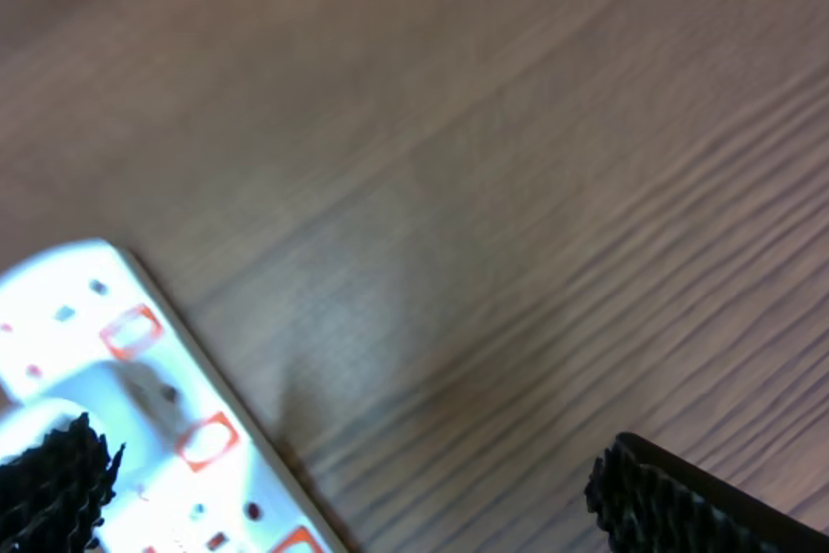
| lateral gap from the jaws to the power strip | Left by 11.4 centimetres. |
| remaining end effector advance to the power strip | 9.8 centimetres. |
